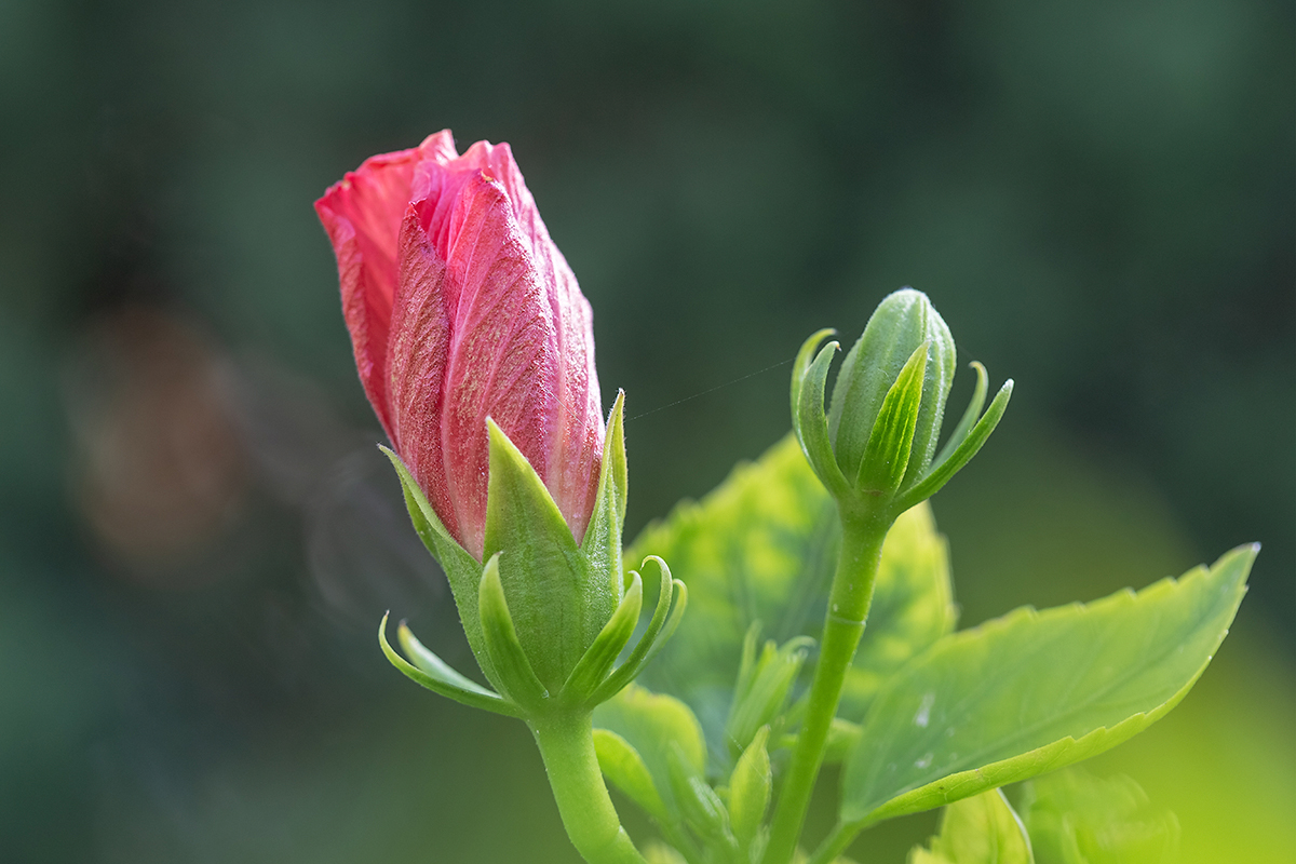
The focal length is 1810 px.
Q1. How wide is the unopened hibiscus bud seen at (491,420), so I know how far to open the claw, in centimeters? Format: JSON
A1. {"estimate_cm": 2.4}

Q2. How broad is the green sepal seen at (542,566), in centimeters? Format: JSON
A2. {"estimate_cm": 0.8}

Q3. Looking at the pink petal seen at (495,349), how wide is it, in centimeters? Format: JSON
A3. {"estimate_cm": 2.0}

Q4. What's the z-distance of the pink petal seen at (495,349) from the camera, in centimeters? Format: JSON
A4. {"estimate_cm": 18.1}

